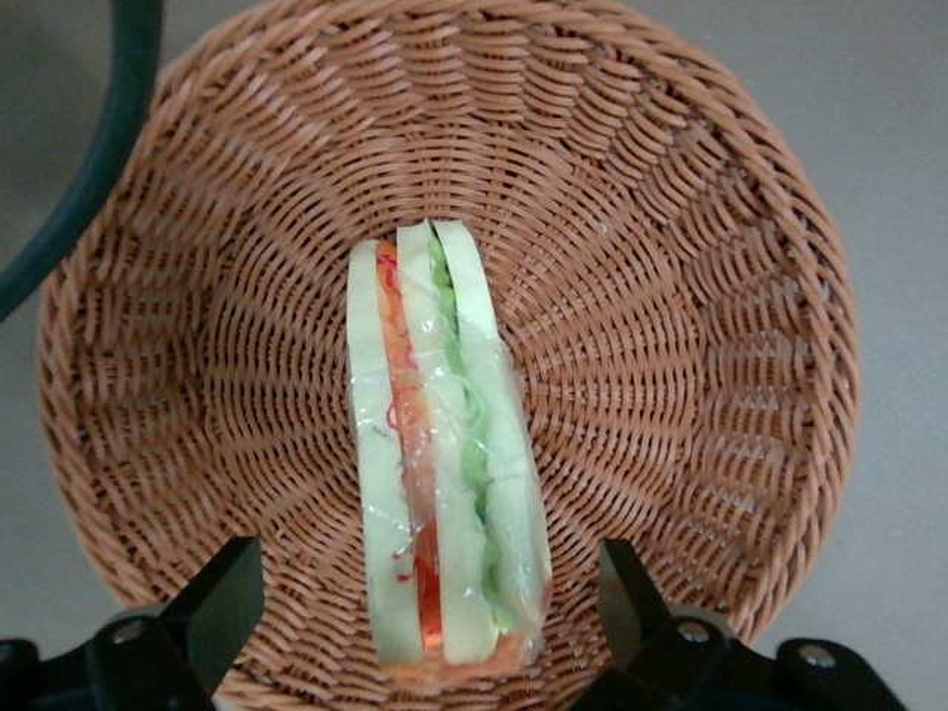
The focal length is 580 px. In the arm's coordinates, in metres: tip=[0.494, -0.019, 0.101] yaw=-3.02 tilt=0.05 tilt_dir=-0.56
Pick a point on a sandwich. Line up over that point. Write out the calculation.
Sandwich: at (436, 473)
Where the gripper would land: (435, 547)
Error right in the image ~ 0.001 m
Error up in the image ~ 0.023 m
Image right, in the arm's axes = (cos(yaw), sin(yaw)) = (cos(-3.02), sin(-3.02)) = (-0.993, -0.121)
Image up, in the arm's axes = (-sin(yaw), cos(yaw)) = (0.121, -0.993)
Move = error right * image right + error up * image up = 0.001 * (-0.993, -0.121) + 0.023 * (0.121, -0.993) = (0.002, -0.023) m
Goal = tip + move = (0.494, -0.019) + (0.002, -0.023) = (0.496, -0.042) m
Distance to move = sqrt(0.002**2 + (-0.023)**2) = 0.023 m
Lined up before the move (within 0.02 m)? 0.023 >= 0.02, so no
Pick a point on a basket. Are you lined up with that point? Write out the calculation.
Basket: at (682, 296)
Where the gripper would land: (435, 547)
Error right in the image ~ 0.094 m
Error up in the image ~ 0.068 m
Image right, in the arm's axes = (cos(yaw), sin(yaw)) = (cos(-3.02), sin(-3.02)) = (-0.993, -0.121)
Image up, in the arm's axes = (-sin(yaw), cos(yaw)) = (0.121, -0.993)
Move = error right * image right + error up * image up = 0.094 * (-0.993, -0.121) + 0.068 * (0.121, -0.993) = (-0.085, -0.079) m
Goal = tip + move = (0.494, -0.019) + (-0.085, -0.079) = (0.409, -0.098) m
Distance to move = sqrt((-0.085)**2 + (-0.079)**2) = 0.116 m
Lined up (within 0.02 m)? 0.116 >= 0.02, so no
